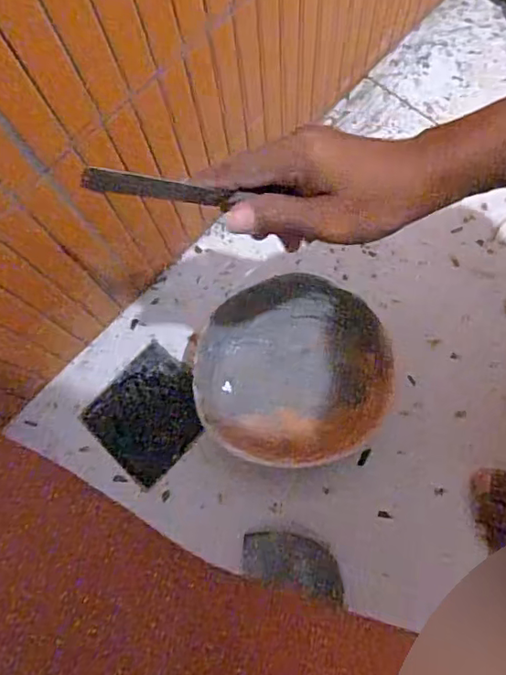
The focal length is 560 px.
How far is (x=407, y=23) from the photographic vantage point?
2.308ft

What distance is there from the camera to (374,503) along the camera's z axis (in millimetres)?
560

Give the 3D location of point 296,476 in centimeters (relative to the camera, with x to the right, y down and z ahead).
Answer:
(4.5, 13.5, 57.4)

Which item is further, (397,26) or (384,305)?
(397,26)

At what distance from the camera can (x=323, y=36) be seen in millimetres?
632

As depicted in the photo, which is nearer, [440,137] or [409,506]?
[440,137]

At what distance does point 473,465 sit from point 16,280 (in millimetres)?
505

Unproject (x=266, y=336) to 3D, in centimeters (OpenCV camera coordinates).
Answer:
(1.6, -0.3, 59.6)

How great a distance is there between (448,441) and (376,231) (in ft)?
1.05

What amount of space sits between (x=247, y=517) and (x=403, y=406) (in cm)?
18.9

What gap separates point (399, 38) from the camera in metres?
0.71

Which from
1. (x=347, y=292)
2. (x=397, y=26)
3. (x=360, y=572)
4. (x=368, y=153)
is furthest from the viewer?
(x=397, y=26)

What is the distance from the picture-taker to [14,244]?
23.48 inches

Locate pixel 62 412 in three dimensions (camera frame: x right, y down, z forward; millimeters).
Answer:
(-196, 75, 608)

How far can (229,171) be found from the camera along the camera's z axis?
1.041 ft

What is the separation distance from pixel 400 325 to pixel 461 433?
124mm

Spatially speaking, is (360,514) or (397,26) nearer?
(360,514)

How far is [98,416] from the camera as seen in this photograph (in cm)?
60.7

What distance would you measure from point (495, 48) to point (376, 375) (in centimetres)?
47.6

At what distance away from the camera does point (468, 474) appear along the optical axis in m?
0.56

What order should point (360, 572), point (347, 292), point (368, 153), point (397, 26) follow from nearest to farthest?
point (368, 153) < point (360, 572) < point (347, 292) < point (397, 26)

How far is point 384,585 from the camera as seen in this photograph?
52.6 cm

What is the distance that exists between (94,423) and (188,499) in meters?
0.13
